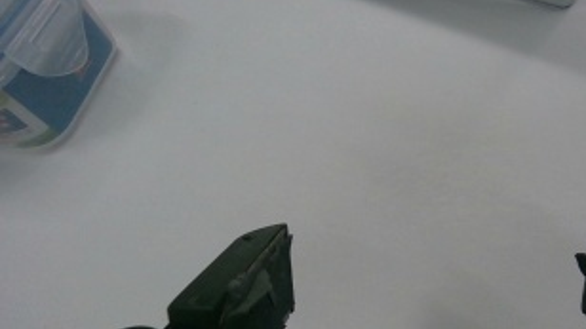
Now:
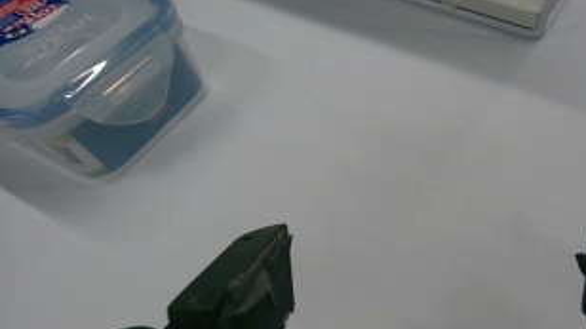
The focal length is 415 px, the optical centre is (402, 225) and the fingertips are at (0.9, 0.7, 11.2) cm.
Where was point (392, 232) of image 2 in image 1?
[394, 222]
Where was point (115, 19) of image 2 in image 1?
out of view
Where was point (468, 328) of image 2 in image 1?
[472, 323]
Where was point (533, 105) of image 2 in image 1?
[557, 80]
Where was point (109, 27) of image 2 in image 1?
out of view
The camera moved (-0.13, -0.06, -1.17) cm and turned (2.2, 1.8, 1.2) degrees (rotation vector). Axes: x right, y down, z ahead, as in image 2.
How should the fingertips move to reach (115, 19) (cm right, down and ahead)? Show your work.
In image 1: out of view, so can't triangulate
Depth ≈ 17.1 cm
Right of the camera ≈ -12.0 cm
Down from the camera ≈ -8.6 cm
From the fingertips = (right, down, depth) - fingertips = (-12.0, -8.6, 17.1) - (0.9, 0.7, 11.2) = (-12.9, -9.3, 5.9) cm
Between the fingers? no
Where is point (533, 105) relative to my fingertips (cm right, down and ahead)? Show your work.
In image 1: (557, 80)
Lens distortion: small
Without the rotation = (557, 80) rotated by (-2.2, -1.8, -1.2) degrees = (538, 96)
Disparity in y = 96 - 105 = -9 px, too small to triangulate
Depth ≈ 21.0 cm
Right of the camera = (x - centre x) * depth / focal length = (533 - 402) * 21.0 / 415 = 6.6 cm
Down from the camera = (y - centre y) * depth / focal length = (105 - 225) * 21.0 / 415 = -6.1 cm
From the fingertips = (right, down, depth) - fingertips = (6.6, -6.1, 21.0) - (0.9, 0.7, 11.2) = (5.7, -6.8, 9.8) cm
Between the fingers? no
